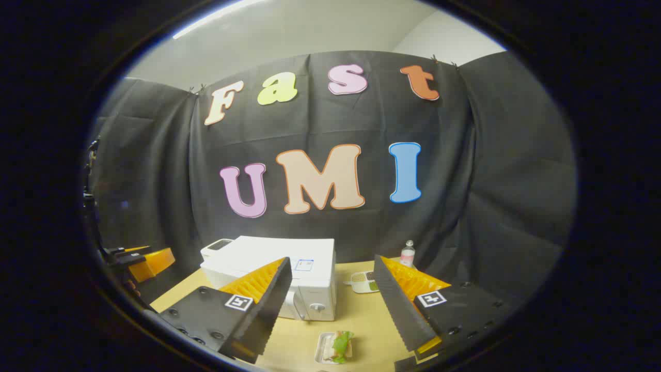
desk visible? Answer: Yes
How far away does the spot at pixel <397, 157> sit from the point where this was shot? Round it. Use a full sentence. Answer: In camera coordinates, the spot at pixel <397, 157> has a depth of 65 centimeters.
